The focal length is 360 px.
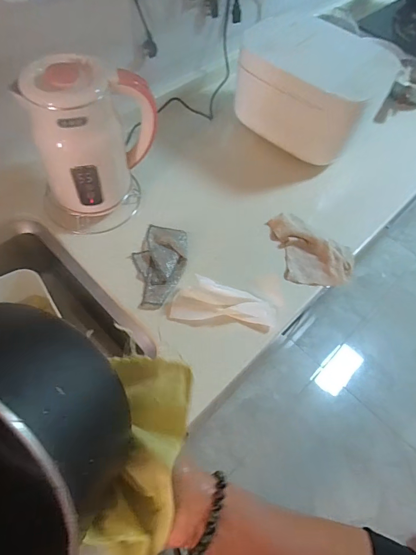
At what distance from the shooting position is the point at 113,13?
678 mm

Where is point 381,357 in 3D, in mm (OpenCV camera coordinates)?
(764, 353, 1603)

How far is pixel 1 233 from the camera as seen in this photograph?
74.7 centimetres

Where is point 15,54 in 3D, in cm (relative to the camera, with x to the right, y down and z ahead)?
(-30.5, -35.4, 57.7)

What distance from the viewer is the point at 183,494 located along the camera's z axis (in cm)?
29.7

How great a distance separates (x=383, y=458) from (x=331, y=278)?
1007 mm

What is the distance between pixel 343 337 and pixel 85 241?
1205 mm

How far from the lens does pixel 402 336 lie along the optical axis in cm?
164.6

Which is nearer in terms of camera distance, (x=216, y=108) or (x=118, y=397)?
(x=118, y=397)

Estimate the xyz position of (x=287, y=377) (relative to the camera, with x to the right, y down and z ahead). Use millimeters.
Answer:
(315, 396, 1441)

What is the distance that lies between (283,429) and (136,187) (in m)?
1.06

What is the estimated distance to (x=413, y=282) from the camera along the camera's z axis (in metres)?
1.78

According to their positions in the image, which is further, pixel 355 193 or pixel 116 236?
pixel 355 193

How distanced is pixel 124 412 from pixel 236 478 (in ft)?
3.75

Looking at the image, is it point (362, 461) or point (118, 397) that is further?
point (362, 461)

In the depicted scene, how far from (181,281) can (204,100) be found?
0.54m

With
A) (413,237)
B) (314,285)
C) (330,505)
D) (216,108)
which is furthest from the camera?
(413,237)

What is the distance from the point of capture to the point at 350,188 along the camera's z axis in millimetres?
993

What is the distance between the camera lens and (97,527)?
28.9 centimetres

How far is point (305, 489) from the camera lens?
4.246ft

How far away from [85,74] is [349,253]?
1.850 feet

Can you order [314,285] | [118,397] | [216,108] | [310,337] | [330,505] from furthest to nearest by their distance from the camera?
[310,337]
[330,505]
[216,108]
[314,285]
[118,397]

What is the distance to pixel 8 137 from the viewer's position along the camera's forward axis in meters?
0.66
